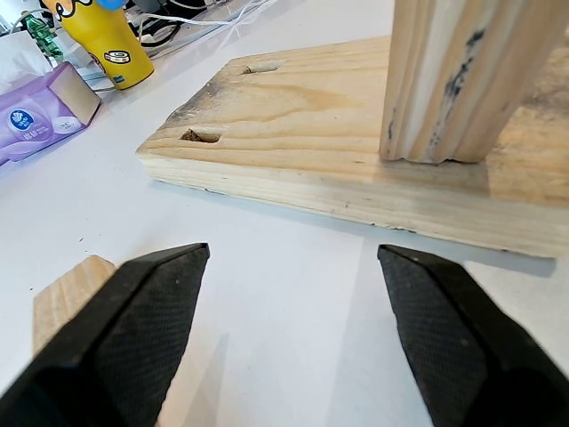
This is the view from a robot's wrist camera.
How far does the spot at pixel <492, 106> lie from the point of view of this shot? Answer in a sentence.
The camera is separated from the spot at pixel <492, 106> by 73 mm.
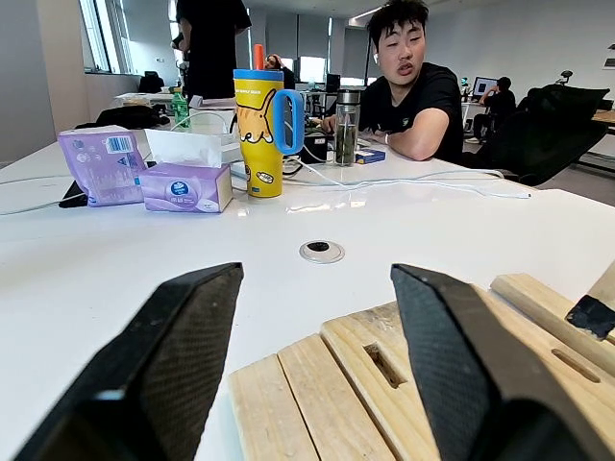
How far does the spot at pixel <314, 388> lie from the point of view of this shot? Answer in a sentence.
The camera is separated from the spot at pixel <314, 388> by 180 mm.
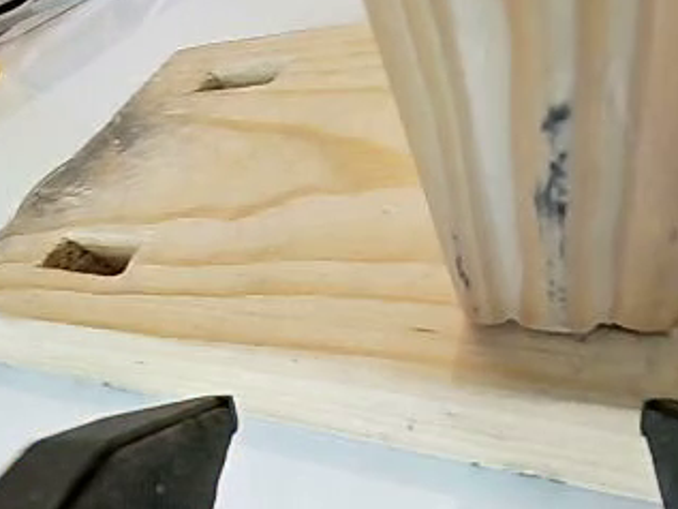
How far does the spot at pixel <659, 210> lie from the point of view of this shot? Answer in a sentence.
The camera is separated from the spot at pixel <659, 210> by 81 mm.
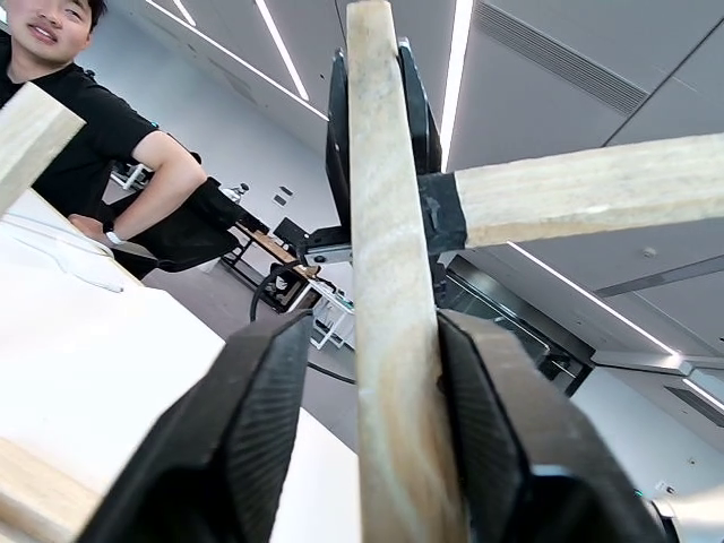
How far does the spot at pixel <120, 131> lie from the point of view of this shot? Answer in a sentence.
The camera is separated from the spot at pixel <120, 131> by 881 mm.
